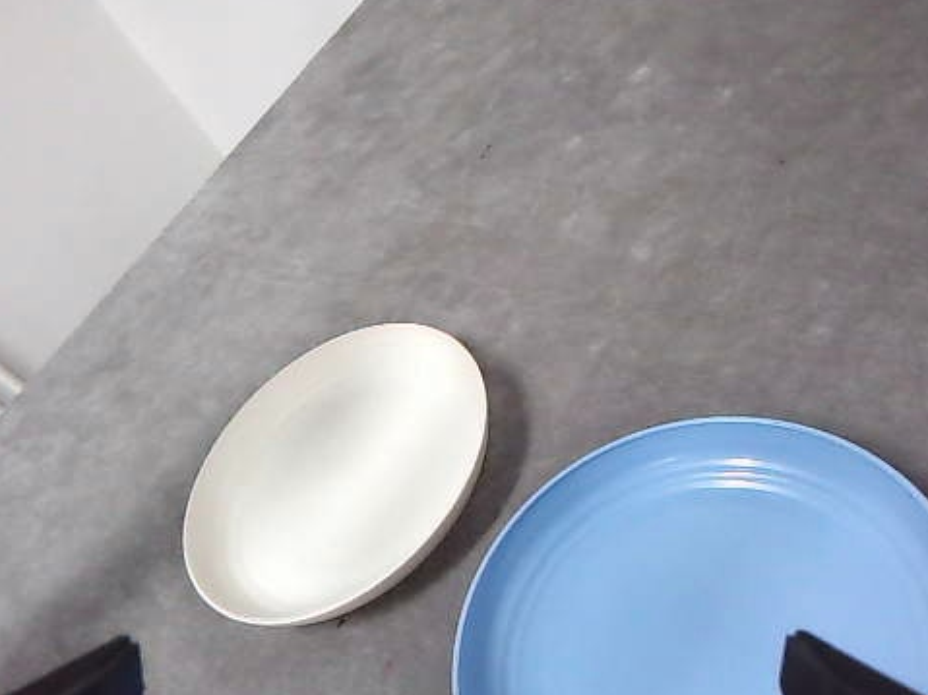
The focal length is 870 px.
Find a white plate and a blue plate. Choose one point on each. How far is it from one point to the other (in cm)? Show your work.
White plate: pixel (340, 473), depth: about 50.8 cm
Blue plate: pixel (717, 659), depth: about 34.1 cm
Gap in the image plane: about 18.4 cm
Depth gap = 50.8 - 34.1 = 16.7 cm
Distance = sqrt(gap in the image plane^2 + depth gap^2) = sqrt(18.4^2 + 16.7^2) = 24.8 cm
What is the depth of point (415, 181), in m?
0.664
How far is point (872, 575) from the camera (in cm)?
32.9
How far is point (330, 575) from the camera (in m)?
0.460
